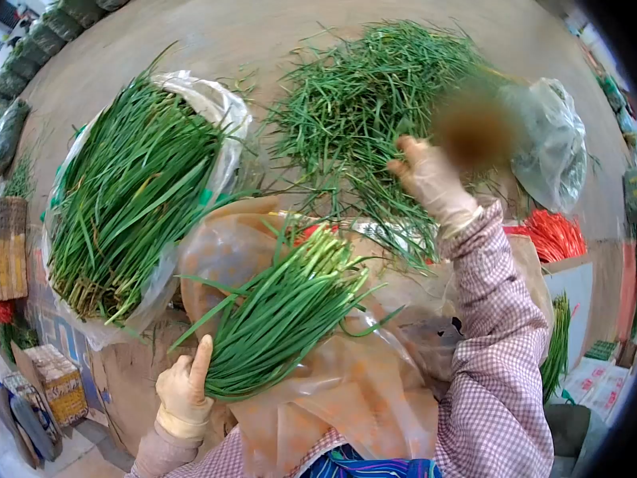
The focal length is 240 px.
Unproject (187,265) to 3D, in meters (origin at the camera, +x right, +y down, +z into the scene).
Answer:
(-0.152, 0.031, 0.255)

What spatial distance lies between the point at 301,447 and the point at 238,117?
0.50m

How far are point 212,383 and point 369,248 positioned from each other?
1.676 feet

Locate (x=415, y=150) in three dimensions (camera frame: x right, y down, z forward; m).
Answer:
(0.136, -0.120, 0.301)

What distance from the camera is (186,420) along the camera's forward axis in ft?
0.71

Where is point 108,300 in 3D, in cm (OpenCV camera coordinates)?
(-37.9, 11.4, 31.1)

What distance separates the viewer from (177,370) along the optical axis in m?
0.24

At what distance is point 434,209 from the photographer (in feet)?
0.91

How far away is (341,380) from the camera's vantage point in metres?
0.26

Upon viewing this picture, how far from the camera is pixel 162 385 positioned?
0.751 ft

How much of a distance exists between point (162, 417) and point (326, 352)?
0.854 feet

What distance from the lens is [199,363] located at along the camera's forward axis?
9.44 inches

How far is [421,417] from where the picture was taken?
18.0cm

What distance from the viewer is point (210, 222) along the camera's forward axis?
0.28 m

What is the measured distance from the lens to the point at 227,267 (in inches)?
10.31

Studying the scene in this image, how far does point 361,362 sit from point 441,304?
1.043ft

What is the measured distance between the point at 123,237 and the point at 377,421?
0.42m

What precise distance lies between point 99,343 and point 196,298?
0.985 ft
